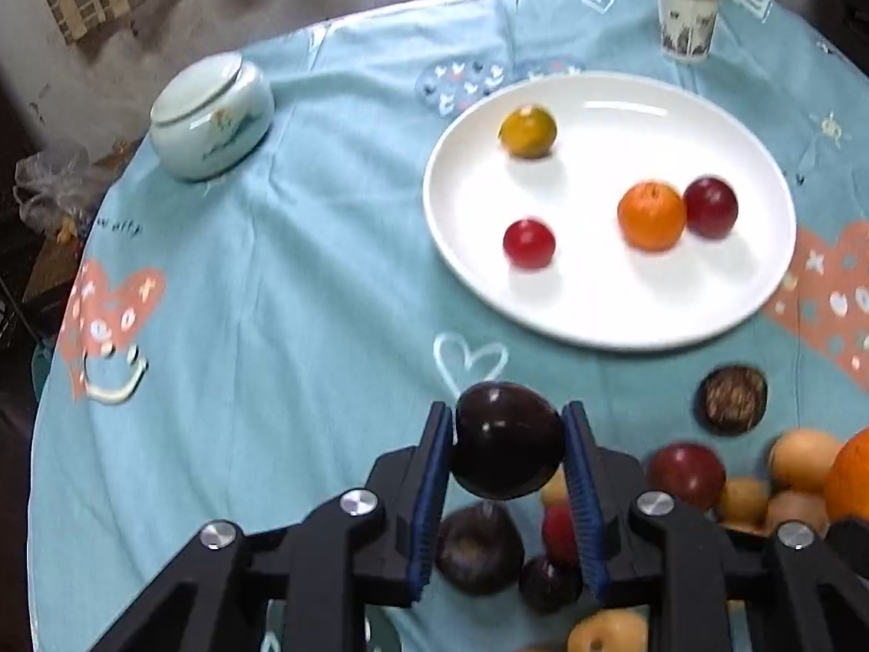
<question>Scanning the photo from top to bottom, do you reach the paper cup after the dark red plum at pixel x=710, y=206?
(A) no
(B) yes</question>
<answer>A</answer>
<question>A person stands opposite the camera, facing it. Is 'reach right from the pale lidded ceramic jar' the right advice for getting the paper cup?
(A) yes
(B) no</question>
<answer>B</answer>
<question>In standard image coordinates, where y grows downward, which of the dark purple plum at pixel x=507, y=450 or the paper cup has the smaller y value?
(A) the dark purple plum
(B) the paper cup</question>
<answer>B</answer>
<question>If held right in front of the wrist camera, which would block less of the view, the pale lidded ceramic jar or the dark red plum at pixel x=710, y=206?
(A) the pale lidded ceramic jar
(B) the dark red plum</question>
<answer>B</answer>
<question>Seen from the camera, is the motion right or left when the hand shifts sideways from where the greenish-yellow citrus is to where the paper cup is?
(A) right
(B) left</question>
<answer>A</answer>
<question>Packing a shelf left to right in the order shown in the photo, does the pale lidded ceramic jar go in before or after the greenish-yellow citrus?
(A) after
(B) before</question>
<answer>B</answer>
